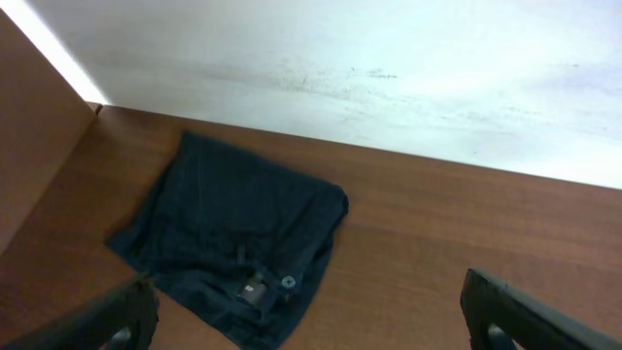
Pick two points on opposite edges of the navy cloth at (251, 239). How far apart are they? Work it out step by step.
Real span ≈ 30.1 cm
Endpoints: (161, 175), (317, 286)
Apparent span = √((317 − 161)² + (286 − 175)²) = 191 px
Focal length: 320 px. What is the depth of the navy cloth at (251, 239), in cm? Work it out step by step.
Distance from the camera = focal length × real span / apparent span = 320 × 30.1 / 191 = 50.4 cm
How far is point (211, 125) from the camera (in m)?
0.603
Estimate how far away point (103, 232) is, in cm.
49.8
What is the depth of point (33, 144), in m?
0.501
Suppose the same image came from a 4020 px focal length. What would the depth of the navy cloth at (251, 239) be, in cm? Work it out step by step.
Distance from the camera = focal length × real span / apparent span = 4020 × 30.1 / 191 = 633.5 cm
